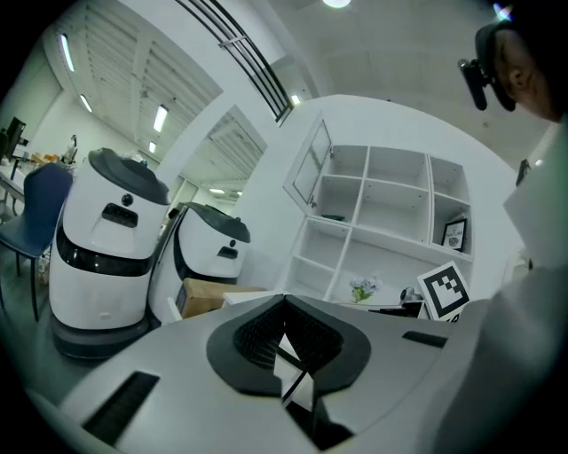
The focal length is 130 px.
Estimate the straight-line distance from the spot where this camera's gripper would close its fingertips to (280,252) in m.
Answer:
1.003

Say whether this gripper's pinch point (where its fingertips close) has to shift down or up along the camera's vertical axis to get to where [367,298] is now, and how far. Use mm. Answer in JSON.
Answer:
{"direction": "down", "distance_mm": 289}

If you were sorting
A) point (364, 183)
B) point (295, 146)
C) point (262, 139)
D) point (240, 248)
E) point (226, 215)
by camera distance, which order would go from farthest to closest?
point (262, 139) > point (295, 146) > point (240, 248) > point (226, 215) > point (364, 183)

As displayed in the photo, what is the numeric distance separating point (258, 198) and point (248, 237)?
624 millimetres

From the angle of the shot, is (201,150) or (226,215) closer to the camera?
(226,215)

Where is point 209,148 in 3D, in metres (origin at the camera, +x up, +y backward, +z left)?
(1.949, -2.706, 1.763)

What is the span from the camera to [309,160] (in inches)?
26.96

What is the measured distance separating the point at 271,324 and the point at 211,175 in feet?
17.205

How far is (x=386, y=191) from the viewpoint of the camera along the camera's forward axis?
68.8 cm

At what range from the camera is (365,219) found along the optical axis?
0.840 m

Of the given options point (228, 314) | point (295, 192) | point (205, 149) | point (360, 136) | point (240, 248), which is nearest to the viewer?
point (228, 314)

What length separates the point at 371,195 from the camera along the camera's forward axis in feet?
2.594

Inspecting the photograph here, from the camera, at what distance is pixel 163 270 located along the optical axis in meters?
0.656

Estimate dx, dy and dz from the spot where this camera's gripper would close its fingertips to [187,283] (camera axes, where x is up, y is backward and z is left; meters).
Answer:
(-0.195, -0.404, 0.445)

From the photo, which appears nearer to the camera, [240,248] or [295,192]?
[295,192]

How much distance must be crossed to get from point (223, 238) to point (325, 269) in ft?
2.042

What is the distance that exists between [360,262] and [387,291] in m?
0.242

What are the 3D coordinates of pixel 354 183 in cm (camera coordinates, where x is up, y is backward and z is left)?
(29.4, -77.0, -45.4)

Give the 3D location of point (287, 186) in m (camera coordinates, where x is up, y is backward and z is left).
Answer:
(0.195, -0.594, -0.022)

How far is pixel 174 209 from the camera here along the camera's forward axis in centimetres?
85.4

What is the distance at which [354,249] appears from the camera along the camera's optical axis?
2.677ft

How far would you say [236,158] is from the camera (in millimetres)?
2798

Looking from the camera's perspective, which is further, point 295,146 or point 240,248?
point 295,146

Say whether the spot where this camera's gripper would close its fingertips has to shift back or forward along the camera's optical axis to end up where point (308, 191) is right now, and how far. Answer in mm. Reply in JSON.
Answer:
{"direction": "forward", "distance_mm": 638}

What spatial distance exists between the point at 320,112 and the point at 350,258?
978 millimetres

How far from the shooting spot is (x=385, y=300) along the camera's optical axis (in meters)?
0.627

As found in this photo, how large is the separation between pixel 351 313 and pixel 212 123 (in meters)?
1.760
